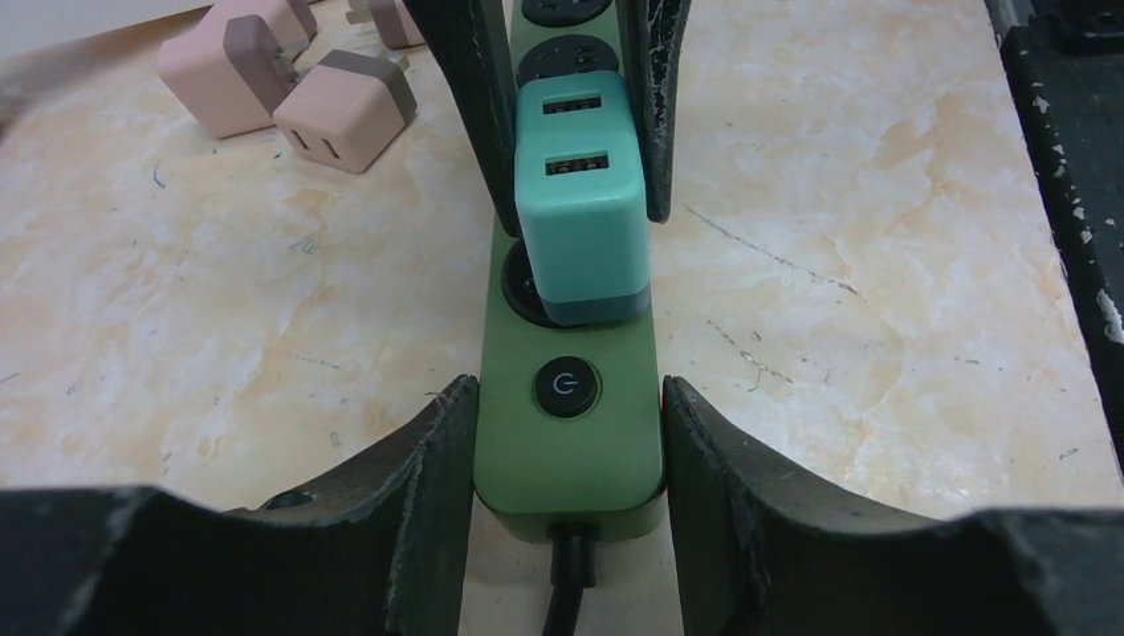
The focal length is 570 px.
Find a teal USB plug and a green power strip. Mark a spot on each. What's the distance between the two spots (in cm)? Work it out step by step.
Teal USB plug: pixel (579, 171), depth: about 11.5 cm
Green power strip: pixel (567, 469), depth: about 12.9 cm
Gap across the image: about 6.4 cm
Depth gap = 12.9 - 11.5 = 1.4 cm
Distance = sqrt(gap across the image^2 + depth gap^2) = sqrt(6.4^2 + 1.4^2) = 6.6 cm
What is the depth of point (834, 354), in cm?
17.5
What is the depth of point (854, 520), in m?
0.06
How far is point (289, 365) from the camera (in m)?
0.20
